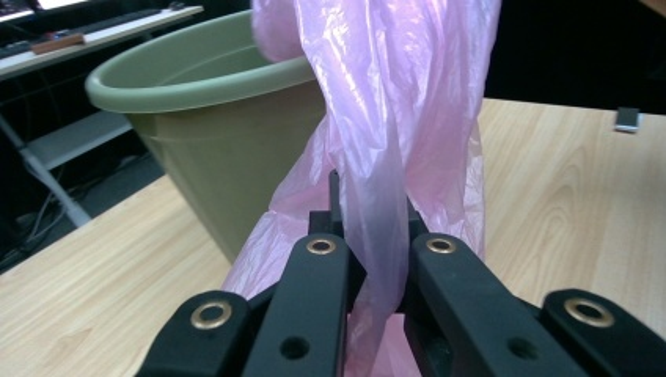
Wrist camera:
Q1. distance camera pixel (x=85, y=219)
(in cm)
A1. 159.1 centimetres.

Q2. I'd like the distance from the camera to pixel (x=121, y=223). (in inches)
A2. 16.9 inches.

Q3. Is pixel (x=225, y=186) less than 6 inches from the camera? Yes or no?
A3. No.

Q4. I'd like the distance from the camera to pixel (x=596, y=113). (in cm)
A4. 43.3 centimetres.

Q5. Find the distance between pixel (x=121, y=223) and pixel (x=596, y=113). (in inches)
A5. 24.4 inches.

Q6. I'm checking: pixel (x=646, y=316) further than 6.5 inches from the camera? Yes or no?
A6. Yes.

